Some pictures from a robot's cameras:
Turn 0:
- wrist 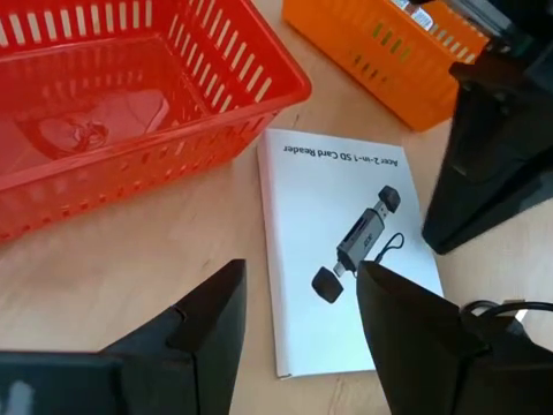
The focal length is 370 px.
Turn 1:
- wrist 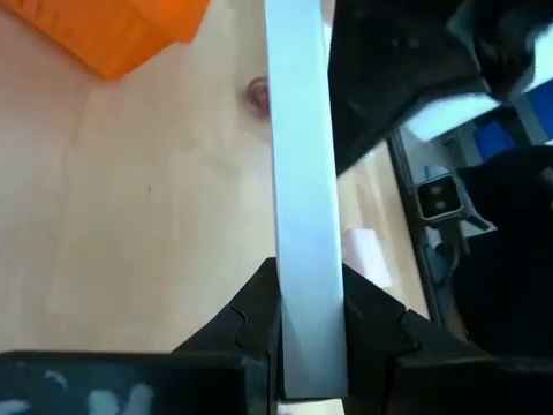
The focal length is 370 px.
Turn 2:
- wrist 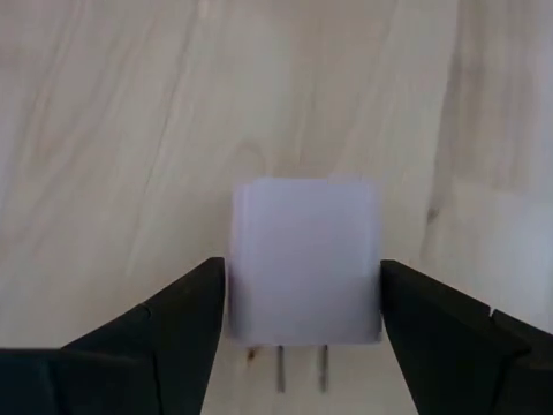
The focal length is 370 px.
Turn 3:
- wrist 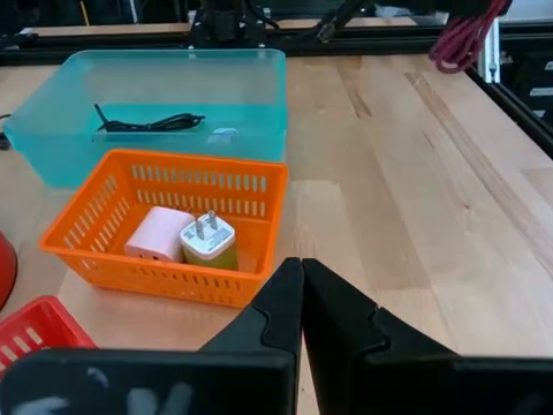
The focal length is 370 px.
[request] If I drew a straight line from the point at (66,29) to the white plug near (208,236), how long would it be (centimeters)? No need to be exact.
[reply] approximately 64 centimetres
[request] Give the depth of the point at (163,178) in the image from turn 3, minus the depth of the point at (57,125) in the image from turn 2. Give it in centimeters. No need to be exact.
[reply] 19 centimetres
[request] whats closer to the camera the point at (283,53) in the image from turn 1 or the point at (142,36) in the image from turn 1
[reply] the point at (283,53) in the image from turn 1
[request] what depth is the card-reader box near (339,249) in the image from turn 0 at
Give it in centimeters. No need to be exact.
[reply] approximately 17 centimetres
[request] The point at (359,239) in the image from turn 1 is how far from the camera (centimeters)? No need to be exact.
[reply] approximately 26 centimetres
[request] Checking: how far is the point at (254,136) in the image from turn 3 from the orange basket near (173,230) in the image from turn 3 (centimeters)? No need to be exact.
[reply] approximately 11 centimetres
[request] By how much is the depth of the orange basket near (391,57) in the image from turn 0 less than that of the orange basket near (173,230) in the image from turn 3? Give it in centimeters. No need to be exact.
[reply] 5 centimetres
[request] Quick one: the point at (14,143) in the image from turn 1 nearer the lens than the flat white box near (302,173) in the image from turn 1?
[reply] no
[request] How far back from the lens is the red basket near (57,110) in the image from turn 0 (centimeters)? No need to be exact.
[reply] approximately 16 centimetres
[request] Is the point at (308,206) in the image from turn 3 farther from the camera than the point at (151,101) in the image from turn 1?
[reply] yes
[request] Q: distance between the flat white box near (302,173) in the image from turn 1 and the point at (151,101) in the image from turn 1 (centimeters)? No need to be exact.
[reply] approximately 15 centimetres
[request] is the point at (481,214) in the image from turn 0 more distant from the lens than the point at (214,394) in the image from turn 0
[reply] yes
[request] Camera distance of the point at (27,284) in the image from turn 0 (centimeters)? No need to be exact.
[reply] approximately 13 centimetres
